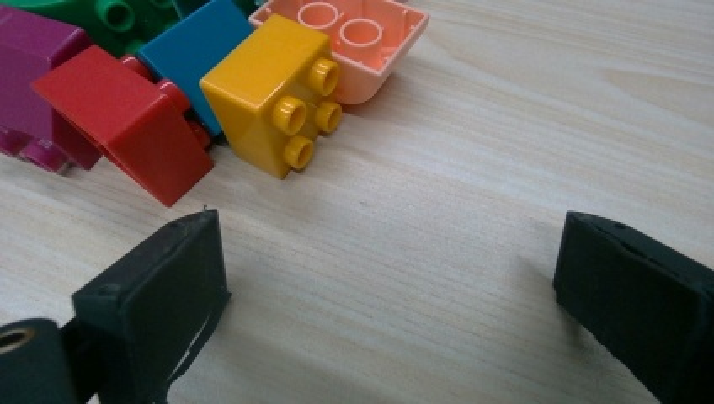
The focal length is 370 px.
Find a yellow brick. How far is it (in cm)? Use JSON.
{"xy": [270, 96], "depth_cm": 8.8}
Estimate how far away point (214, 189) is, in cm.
11.3
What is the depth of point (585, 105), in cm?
12.8
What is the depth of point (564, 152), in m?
0.119
